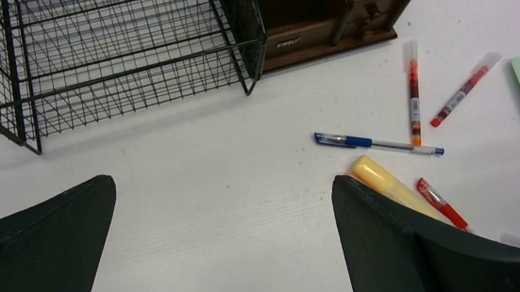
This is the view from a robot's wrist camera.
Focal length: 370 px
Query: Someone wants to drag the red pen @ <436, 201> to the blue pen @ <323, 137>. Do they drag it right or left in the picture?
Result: left
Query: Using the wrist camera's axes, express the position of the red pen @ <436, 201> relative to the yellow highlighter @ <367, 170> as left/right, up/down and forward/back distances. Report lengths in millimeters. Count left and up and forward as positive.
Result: [-76, -33, +3]
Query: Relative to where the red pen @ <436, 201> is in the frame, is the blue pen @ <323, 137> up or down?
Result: up
